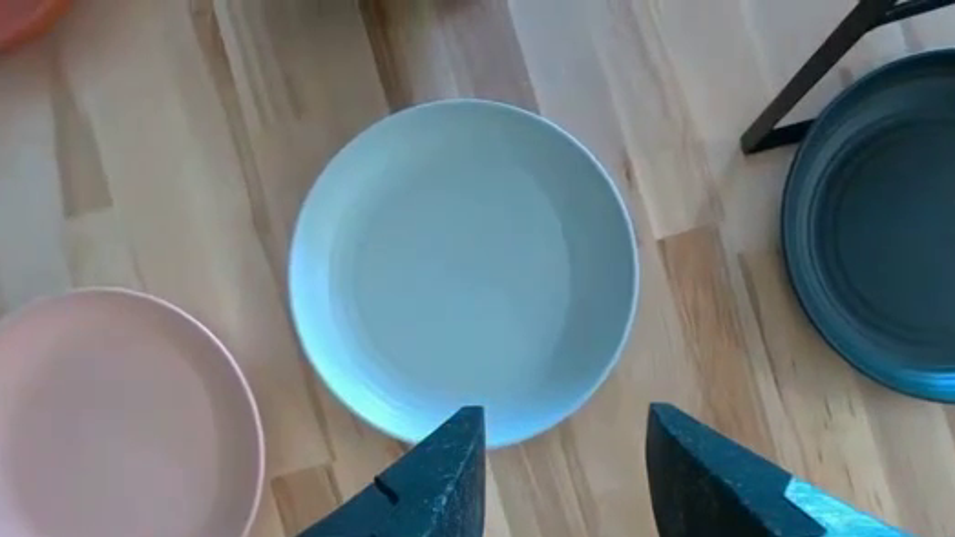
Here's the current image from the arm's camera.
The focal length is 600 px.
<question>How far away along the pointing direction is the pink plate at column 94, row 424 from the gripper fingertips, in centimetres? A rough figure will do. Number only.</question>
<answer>22</answer>
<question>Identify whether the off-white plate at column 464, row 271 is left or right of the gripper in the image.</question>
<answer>left</answer>
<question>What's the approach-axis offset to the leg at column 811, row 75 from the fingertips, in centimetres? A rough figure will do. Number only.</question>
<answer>19</answer>
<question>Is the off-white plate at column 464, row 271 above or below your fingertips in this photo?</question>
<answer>Above.</answer>
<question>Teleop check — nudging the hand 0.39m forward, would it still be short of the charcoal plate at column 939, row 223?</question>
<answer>No.</answer>
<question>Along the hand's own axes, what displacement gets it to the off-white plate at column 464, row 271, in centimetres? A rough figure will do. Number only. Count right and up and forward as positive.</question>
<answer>-4, -4, 25</answer>
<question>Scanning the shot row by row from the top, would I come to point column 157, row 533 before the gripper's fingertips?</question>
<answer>No.</answer>
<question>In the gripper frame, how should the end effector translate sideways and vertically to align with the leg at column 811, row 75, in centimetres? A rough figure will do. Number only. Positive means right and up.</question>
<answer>12, 7</answer>
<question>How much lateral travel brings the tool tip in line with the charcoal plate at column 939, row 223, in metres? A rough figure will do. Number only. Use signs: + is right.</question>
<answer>0.24</answer>
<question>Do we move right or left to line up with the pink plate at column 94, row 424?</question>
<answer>left</answer>
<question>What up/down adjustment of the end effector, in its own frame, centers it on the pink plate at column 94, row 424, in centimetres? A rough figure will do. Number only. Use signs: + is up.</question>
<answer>-13</answer>
